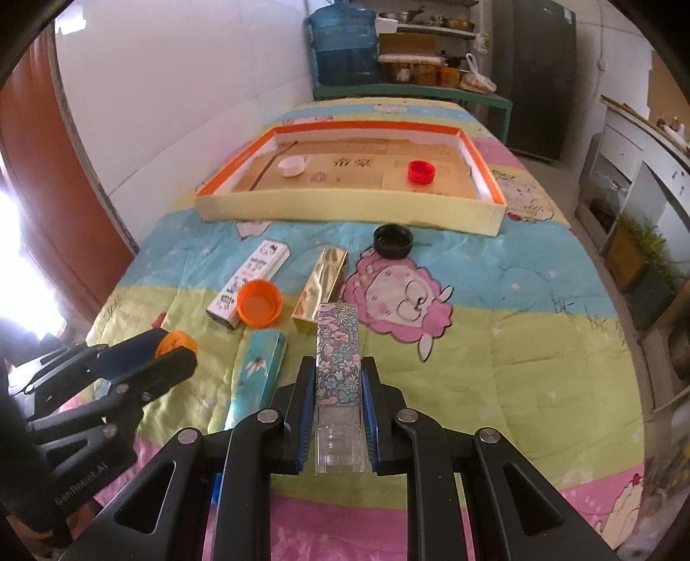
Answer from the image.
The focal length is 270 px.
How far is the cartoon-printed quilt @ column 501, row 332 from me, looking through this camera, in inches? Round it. roughly 6 in
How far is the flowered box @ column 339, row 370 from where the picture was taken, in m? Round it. roughly 0.11 m
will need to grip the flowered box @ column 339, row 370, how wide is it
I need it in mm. roughly 18 mm
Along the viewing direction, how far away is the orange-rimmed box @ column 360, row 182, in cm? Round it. roughly 27 cm
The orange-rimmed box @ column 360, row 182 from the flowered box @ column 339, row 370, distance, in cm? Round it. roughly 22 cm
